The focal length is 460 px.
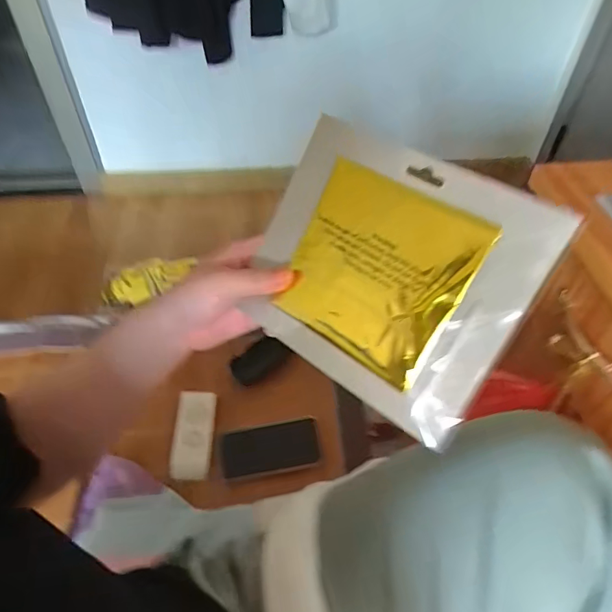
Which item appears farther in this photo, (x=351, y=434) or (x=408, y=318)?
(x=351, y=434)

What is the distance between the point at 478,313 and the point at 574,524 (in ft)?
0.528

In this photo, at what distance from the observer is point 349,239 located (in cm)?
32.4

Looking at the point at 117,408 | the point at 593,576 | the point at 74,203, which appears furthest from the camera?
the point at 74,203

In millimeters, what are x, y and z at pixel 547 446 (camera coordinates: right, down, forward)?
(173, 101, 333)

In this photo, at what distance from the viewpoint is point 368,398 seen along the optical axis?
31.6 cm

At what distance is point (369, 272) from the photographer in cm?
32.3

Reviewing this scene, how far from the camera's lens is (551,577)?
312 millimetres

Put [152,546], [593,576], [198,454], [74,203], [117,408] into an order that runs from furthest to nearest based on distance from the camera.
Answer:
[74,203] > [198,454] > [152,546] > [117,408] > [593,576]

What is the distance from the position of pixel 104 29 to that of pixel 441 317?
4.482 ft

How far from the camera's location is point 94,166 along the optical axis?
6.373 ft

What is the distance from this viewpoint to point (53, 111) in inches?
68.45

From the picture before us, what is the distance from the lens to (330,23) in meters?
1.414

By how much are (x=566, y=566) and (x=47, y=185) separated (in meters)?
2.007

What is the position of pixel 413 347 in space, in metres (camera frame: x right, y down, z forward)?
(0.071, 0.028, 0.308)

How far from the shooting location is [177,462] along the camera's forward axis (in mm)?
688

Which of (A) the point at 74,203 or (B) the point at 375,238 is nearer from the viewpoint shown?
(B) the point at 375,238

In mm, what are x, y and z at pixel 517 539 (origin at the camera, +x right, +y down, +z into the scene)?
(147, 162, 322)

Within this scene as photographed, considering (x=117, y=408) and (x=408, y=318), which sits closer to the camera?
(x=408, y=318)

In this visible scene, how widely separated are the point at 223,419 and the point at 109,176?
1337 mm

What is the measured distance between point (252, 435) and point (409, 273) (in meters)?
0.468

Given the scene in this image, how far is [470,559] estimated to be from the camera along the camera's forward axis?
331 mm

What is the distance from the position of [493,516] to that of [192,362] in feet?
1.703
